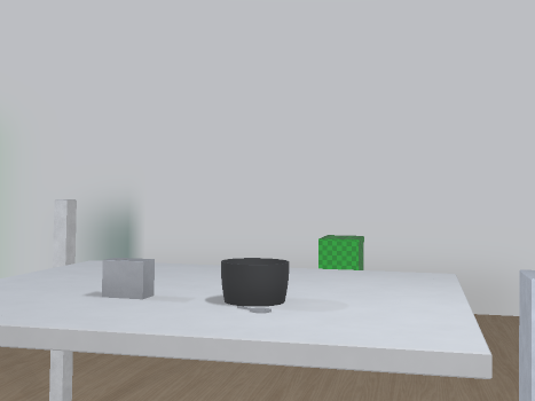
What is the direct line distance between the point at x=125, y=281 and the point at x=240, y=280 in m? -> 0.202
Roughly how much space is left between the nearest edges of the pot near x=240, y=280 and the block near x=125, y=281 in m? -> 0.123
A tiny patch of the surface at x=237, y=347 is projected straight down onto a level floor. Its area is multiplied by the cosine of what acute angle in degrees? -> 90
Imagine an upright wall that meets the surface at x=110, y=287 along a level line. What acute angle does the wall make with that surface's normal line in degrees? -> 90
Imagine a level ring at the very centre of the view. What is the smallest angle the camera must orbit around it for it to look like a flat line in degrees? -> 1
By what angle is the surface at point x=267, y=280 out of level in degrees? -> 86
